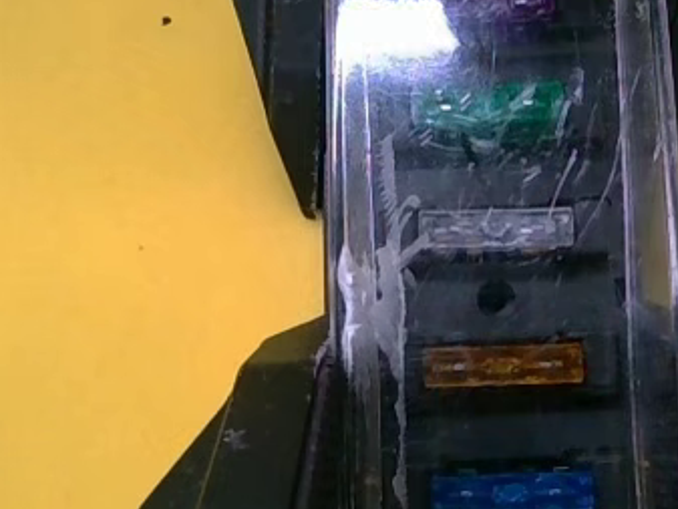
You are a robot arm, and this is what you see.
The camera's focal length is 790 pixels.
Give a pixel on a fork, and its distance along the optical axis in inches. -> The camera can't see the fork from here.
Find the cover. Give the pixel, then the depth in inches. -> [505, 288], 3 inches
